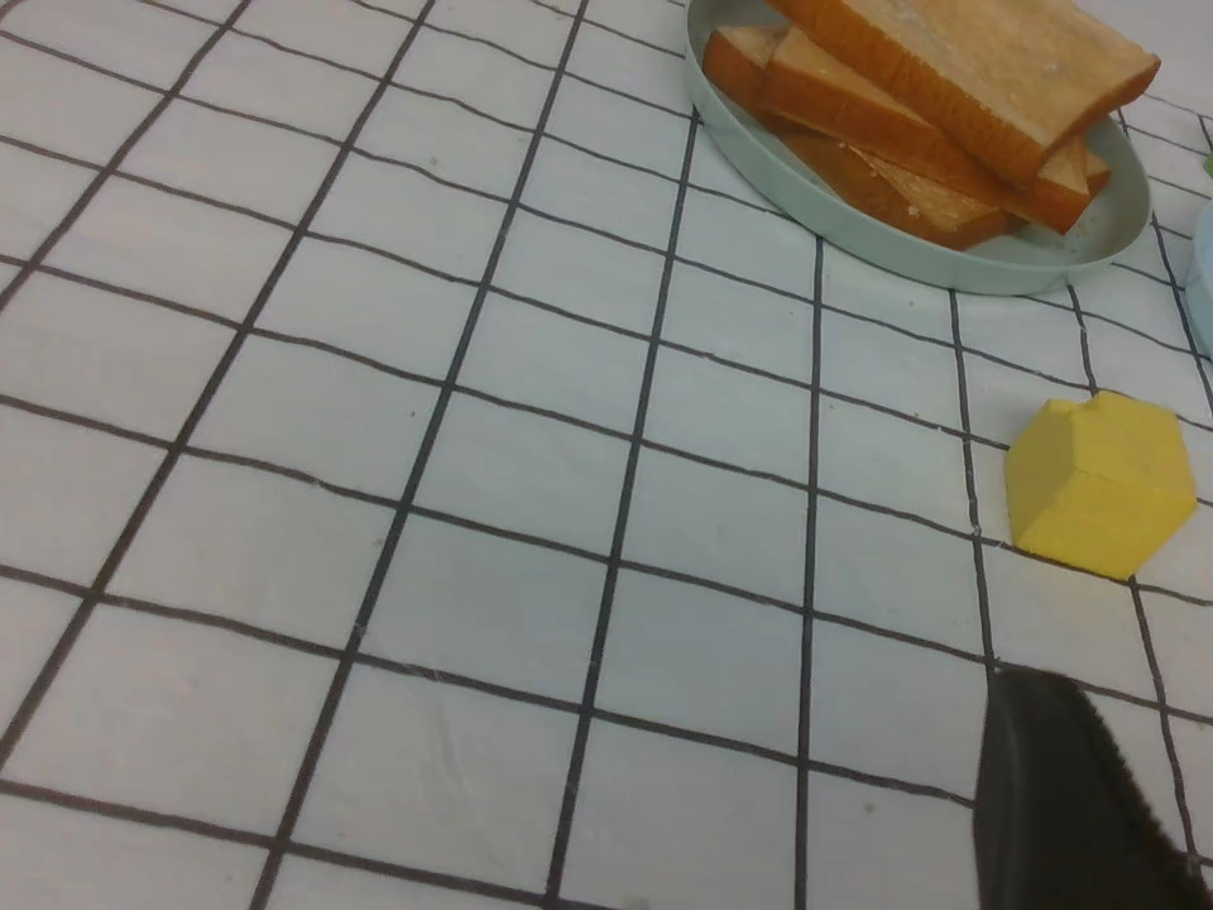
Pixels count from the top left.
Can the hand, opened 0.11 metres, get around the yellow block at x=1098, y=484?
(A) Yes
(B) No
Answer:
(A)
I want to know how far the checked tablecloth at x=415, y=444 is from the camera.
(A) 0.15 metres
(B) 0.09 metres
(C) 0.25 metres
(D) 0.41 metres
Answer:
(C)
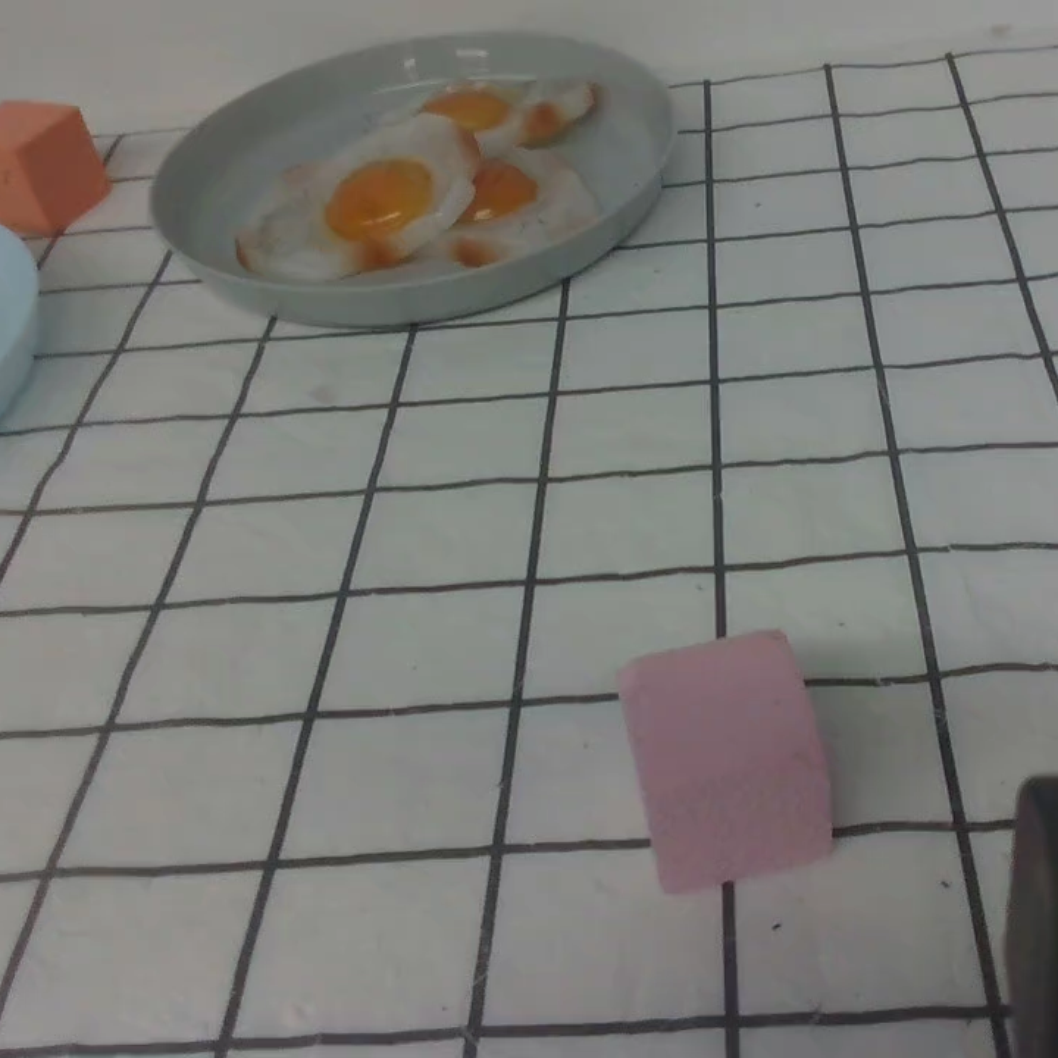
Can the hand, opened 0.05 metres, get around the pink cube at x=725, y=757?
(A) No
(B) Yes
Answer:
(B)
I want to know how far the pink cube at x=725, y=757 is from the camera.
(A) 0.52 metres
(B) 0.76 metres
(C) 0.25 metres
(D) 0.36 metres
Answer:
(C)
